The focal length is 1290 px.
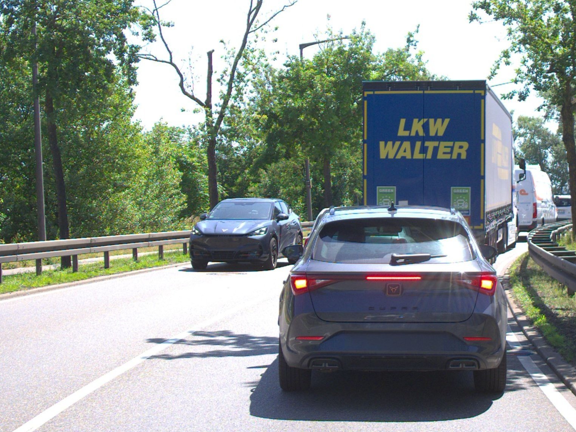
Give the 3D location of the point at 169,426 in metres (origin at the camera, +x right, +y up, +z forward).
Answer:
(-0.80, -1.41, 8.74)

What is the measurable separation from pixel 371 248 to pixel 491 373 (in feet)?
3.95

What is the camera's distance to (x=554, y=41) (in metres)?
25.3

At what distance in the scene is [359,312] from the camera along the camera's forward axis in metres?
8.98

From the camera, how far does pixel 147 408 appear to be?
30.5 feet

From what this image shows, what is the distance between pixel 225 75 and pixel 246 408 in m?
30.2

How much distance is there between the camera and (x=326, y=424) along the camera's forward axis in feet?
28.2

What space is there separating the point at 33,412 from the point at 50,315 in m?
7.72

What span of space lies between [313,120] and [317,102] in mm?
794

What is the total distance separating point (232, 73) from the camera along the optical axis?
38.5 m

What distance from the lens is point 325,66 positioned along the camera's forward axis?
5007 centimetres

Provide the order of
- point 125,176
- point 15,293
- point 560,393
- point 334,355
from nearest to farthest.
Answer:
point 334,355 < point 560,393 < point 15,293 < point 125,176

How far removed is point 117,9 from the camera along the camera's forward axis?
89.5ft

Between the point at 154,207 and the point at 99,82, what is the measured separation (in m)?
19.0

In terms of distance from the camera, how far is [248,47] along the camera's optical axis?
3925 centimetres

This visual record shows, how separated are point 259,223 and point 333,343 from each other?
66.7 ft

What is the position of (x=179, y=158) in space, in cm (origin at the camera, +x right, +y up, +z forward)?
(-415, 220, 4978)

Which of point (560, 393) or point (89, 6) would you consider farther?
point (89, 6)

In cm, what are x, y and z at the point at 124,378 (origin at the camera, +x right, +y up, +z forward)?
(-138, -136, 1095)

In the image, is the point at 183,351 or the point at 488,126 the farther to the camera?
the point at 488,126

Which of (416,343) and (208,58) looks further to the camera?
(208,58)

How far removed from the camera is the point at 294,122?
50.5 meters

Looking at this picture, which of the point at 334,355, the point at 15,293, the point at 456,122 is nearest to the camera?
the point at 334,355
